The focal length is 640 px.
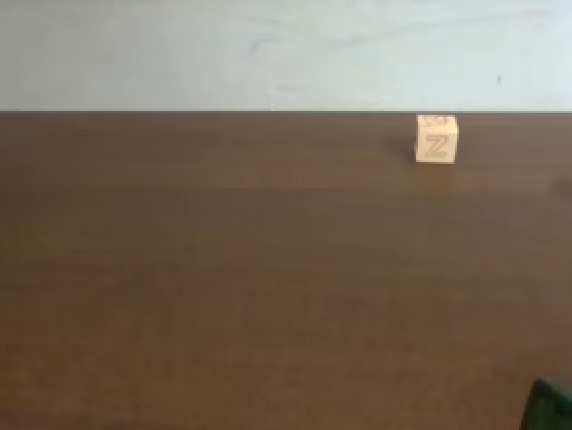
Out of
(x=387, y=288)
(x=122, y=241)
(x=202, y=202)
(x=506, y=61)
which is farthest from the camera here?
(x=506, y=61)

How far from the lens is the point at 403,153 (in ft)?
1.77

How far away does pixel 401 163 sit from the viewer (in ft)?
1.73

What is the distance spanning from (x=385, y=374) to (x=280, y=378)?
0.05 m

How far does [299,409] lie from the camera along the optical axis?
1.020 feet

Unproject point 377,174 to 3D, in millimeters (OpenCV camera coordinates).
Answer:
(70, -32, 507)

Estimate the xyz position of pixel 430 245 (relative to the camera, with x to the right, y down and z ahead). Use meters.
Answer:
(0.092, 0.019, 0.426)

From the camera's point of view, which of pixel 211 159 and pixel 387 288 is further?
pixel 211 159

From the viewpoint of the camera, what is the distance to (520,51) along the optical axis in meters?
0.59

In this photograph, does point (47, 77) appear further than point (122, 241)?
Yes

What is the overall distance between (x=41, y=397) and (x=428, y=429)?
189 mm

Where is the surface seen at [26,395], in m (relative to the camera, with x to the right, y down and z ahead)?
(-0.133, 0.093, 0.315)

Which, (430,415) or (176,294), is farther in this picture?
(176,294)

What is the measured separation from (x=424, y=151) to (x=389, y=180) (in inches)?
1.95

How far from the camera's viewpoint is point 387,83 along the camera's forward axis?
61.3cm

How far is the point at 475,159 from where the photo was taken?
1.732 feet

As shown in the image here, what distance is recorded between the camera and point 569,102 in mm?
614

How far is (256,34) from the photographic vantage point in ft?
1.95

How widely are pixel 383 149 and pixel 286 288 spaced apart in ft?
0.68

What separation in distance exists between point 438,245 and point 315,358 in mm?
133

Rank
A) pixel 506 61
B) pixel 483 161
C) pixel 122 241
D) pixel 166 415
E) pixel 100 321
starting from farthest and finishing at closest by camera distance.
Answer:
pixel 506 61 → pixel 483 161 → pixel 122 241 → pixel 100 321 → pixel 166 415

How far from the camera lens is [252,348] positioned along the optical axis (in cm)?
34.5

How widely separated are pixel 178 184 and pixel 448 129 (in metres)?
0.22
